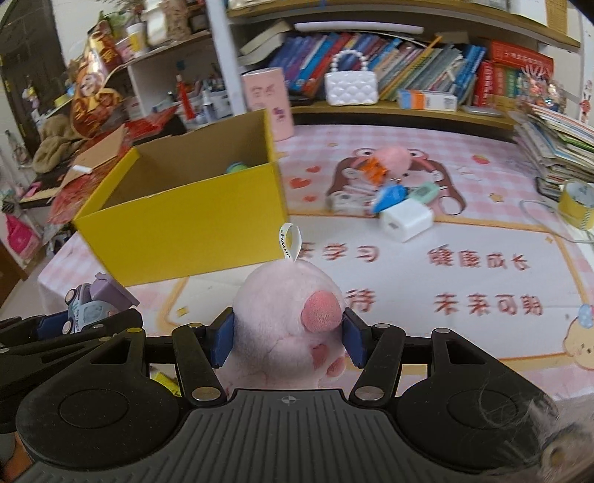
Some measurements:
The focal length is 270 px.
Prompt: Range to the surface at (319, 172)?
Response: About 17.5 inches

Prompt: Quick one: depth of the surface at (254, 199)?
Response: About 10.0 inches

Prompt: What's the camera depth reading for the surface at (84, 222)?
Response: About 9.6 inches

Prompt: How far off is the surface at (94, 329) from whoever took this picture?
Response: About 4.8 inches

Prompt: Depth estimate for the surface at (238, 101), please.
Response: About 25.2 inches

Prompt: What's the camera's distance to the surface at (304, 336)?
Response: About 4.4 inches

